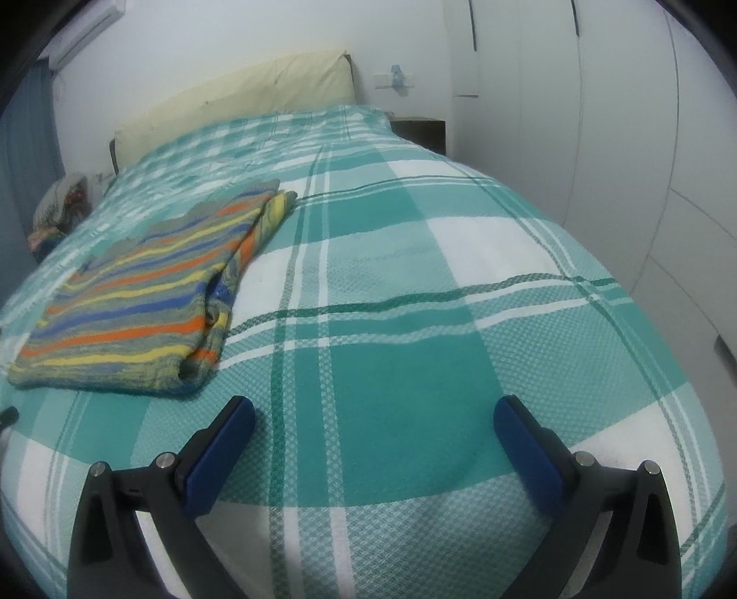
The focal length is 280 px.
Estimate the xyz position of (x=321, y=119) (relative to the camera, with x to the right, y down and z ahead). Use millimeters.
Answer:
(-234, -911, 1066)

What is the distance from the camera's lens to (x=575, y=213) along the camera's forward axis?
78.7 centimetres

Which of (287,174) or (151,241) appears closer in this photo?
(151,241)

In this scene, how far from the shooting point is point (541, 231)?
17.8 centimetres

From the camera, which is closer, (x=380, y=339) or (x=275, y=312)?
(x=380, y=339)

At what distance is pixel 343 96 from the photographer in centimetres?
119.1

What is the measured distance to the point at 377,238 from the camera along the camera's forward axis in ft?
0.608

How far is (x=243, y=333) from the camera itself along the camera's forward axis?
0.138m

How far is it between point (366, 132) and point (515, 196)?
0.684 meters

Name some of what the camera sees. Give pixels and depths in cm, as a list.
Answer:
- pillow (249,97): 107.7 cm

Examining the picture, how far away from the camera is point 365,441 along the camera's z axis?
9.4cm

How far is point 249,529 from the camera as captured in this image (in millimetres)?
69

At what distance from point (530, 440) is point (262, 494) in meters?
0.091

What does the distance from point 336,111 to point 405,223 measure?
129.5cm

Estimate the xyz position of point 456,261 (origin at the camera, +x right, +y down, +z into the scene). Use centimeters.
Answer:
(5.0, -3.2, 15.9)

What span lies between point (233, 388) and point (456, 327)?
106 mm

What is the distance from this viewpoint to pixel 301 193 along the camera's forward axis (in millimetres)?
275

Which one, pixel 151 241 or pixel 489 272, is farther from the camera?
pixel 151 241
